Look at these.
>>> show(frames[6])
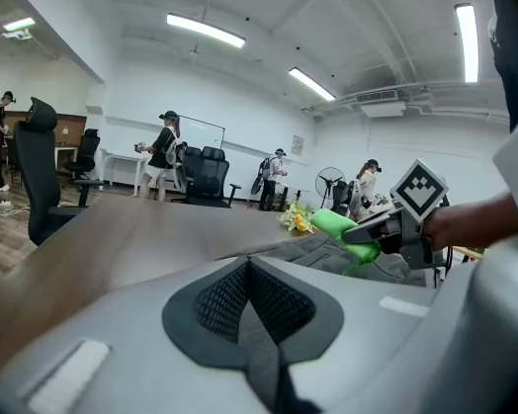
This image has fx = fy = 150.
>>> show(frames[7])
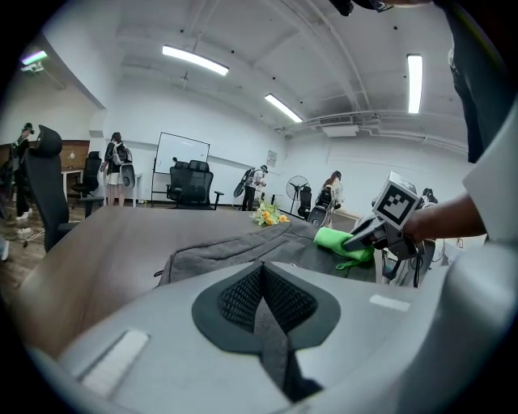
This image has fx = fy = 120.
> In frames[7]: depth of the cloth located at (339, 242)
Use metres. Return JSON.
{"value_m": 0.26}
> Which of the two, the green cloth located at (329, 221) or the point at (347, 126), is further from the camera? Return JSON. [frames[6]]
{"value": "point at (347, 126)"}
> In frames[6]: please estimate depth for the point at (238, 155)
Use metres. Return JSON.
{"value_m": 3.45}
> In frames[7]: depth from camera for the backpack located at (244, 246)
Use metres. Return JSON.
{"value_m": 0.29}
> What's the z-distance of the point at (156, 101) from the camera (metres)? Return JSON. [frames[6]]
{"value_m": 2.15}
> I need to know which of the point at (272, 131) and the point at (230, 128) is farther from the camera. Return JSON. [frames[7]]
{"value": "point at (272, 131)"}
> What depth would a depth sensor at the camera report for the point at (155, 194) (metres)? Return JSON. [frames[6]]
{"value_m": 2.56}
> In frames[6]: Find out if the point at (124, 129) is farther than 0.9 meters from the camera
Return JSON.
{"value": true}
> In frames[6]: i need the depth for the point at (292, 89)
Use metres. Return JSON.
{"value_m": 3.02}
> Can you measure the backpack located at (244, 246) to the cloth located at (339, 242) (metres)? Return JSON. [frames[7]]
{"value_m": 0.24}
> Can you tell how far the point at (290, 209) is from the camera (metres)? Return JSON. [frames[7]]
{"value_m": 4.08}
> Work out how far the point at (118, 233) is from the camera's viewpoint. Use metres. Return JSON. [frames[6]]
{"value_m": 0.28}
